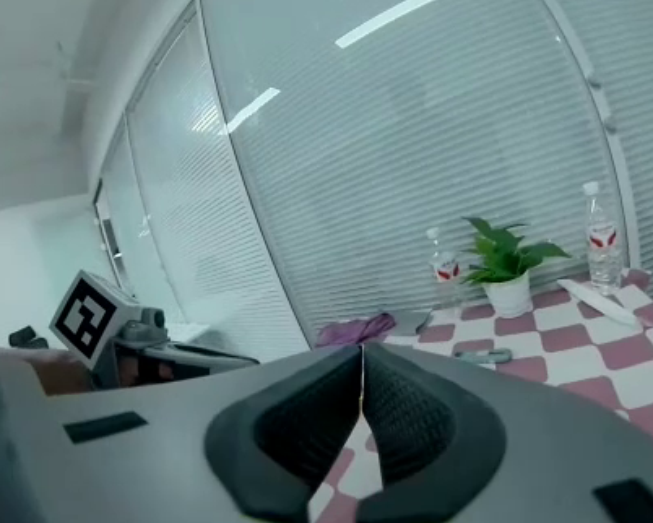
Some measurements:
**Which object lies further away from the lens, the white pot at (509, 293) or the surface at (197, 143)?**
The surface at (197, 143)

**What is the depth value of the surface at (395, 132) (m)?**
About 0.575 m

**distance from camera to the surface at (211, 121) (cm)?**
About 91.7 cm

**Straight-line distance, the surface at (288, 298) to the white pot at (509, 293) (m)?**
About 0.763 m

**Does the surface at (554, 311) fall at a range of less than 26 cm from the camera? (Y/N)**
N

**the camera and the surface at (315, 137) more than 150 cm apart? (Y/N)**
N

